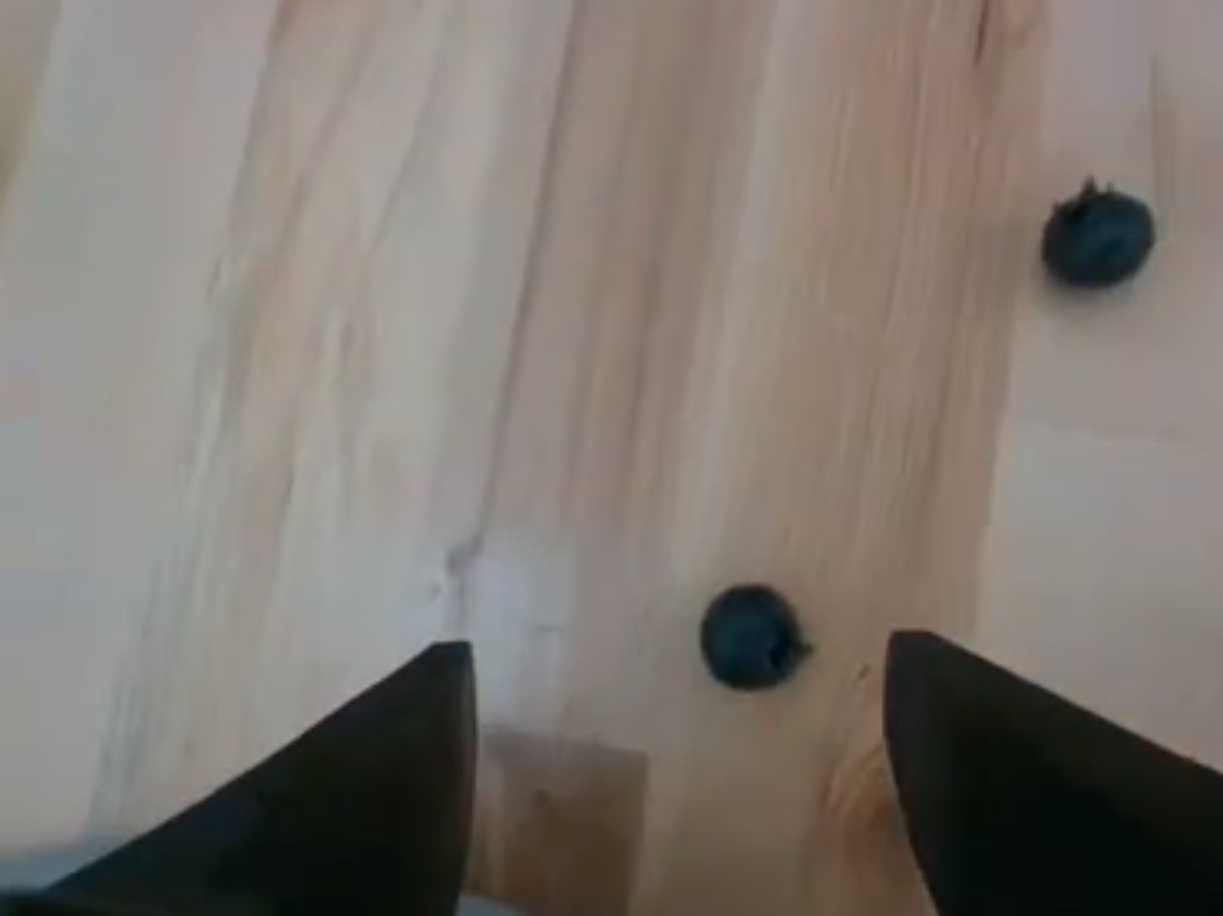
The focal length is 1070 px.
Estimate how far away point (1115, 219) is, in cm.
15.6
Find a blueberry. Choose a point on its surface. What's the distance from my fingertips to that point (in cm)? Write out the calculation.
Where the fingertips would meet: at (675, 684), depth ≈ 11.0 cm
Blueberry: at (755, 639), depth ≈ 15.5 cm
Ahead = object depth - fingertip depth = 15.5 - 11.0 = 4.5 cm
Right of the fingertips ≈ 1.6 cm
Down from the fingertips ≈ 0.2 cm
Straight-line distance = √(ahead² + right² + down²) = √(4.5² + 1.6² + 0.2²) = 4.8 cm
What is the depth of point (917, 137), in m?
0.171
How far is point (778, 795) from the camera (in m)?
0.157
